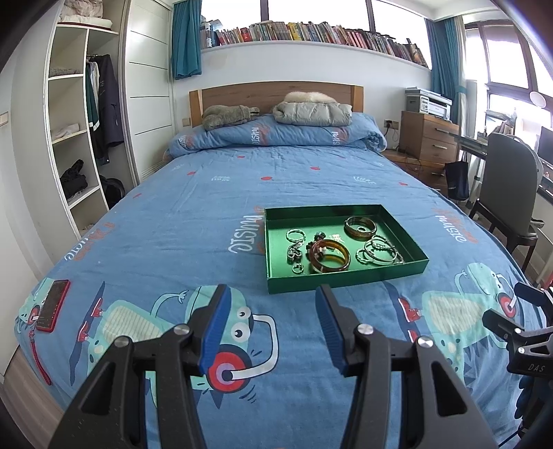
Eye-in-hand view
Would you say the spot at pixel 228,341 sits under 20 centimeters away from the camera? nope
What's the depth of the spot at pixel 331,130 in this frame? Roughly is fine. 130 centimeters
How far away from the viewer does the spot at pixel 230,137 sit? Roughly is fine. 132 centimeters
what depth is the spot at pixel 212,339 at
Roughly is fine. 8 centimeters
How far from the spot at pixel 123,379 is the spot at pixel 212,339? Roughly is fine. 4 centimeters
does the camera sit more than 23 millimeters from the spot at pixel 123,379 yep
